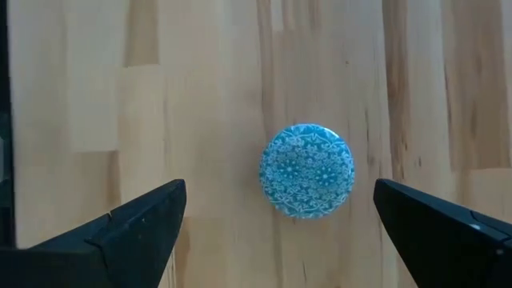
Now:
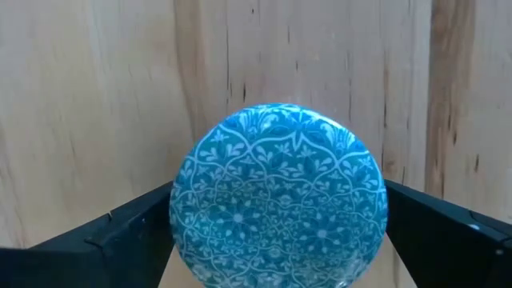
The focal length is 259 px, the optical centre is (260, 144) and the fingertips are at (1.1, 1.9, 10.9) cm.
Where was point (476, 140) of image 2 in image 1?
[418, 148]
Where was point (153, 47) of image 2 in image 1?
[247, 97]
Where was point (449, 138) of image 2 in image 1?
[403, 147]
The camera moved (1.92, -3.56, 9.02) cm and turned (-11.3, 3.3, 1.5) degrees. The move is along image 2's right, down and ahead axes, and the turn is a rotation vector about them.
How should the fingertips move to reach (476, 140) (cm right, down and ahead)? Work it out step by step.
Same point in image 1: (418, 148)
Lens distortion: small
Corrected for the turn = (418, 148) rotated by (11.3, -3.3, -1.5) degrees = (400, 93)
Shift in x = 400 - 476 = -76 px
Pixels from centre = 400 - 260 = 140 px
Depth = (focal length * move right - pixels from centre * move ahead) / shift = (259 * 1.92 - 140 * 9.02) / (-76) = (497.28 - 1262.8) / (-76) = -765.52 / (-76) = 10.1 cm
Right of the camera = (x - centre x) * depth / focal length = (476 - 260) * 10.1 / 259 = 8.4 cm
Down from the camera = (y - centre y) * depth / focal length = (140 - 144) * 10.1 / 259 = -0.2 cm
From the fingertips = (right, down, depth) - fingertips = (8.4, -0.2, 10.1) - (1.1, 1.9, 10.9) = (7.3, -2.1, -0.8) cm
Is that point where the fingertips would close? no
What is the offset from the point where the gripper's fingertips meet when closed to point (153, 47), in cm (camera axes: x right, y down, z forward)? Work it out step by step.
Same point in image 1: (247, 97)
Lens distortion: small
Corrected for the turn = (247, 97) rotated by (11.3, -3.3, -1.5) degrees = (229, 42)
Shift in x = 229 - 153 = 76 px
Pixels from centre = 229 - 260 = -31 px
Depth = (focal length * move right - pixels from centre * move ahead) / shift = (259 * 1.92 - (-31) * 9.02) / 76 = (497.28 - (-279.62)) / 76 = 776.9 / 76 = 10.2 cm
Right of the camera = (x - centre x) * depth / focal length = (153 - 260) * 10.2 / 259 = -4.2 cm
Down from the camera = (y - centre y) * depth / focal length = (47 - 144) * 10.2 / 259 = -3.8 cm
From the fingertips = (right, down, depth) - fingertips = (-4.2, -3.8, 10.2) - (1.1, 1.9, 10.9) = (-5.3, -5.7, -0.7) cm
Is that point where the fingertips would close? no
